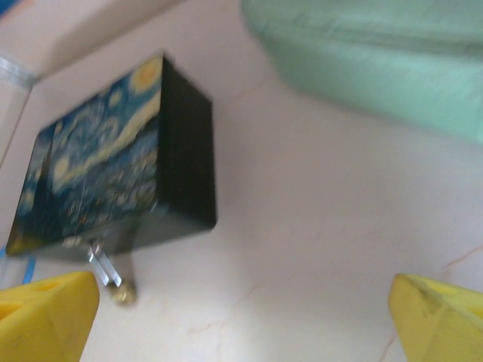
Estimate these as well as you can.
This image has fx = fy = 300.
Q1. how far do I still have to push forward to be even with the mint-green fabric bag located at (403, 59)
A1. 116 mm or so.

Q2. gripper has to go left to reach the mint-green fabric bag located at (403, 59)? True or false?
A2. False.

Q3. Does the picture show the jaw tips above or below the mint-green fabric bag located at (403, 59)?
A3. In the picture, the jaw tips are below the mint-green fabric bag located at (403, 59).

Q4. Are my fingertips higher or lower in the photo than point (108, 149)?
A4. The fingertips are lower in the photo.

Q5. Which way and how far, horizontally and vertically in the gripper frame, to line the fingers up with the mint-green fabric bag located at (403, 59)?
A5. Move the gripper 92 mm right and 58 mm up.

